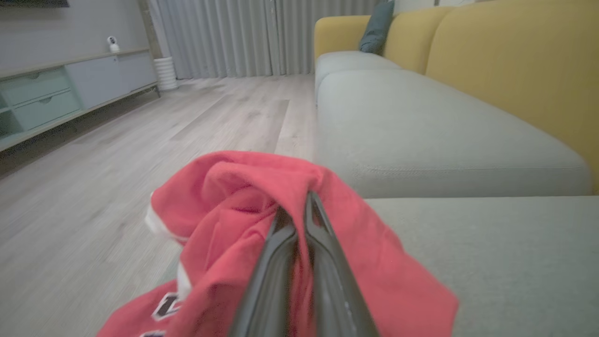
Input: What's the front-to-back distance from pixel x=520, y=88 to pixel x=158, y=126, relative to the camera? Round it.
Output: Approximately 1.0m.
Input: What's the front-to-back distance from pixel x=135, y=140 to pixel x=213, y=99, relative to the camera? Round it.
Output: Approximately 0.8m.
Input: What's the front-to-back distance from pixel x=49, y=261 to pixel x=110, y=65, relative to the camera? Round it.
Output: Approximately 1.2m.
Input: Depth to pixel x=476, y=109, please. Round it.
Output: Approximately 0.6m.
Input: how far apart pixel x=476, y=109 and pixel x=135, y=140
Round it.
Output: Approximately 1.8m.
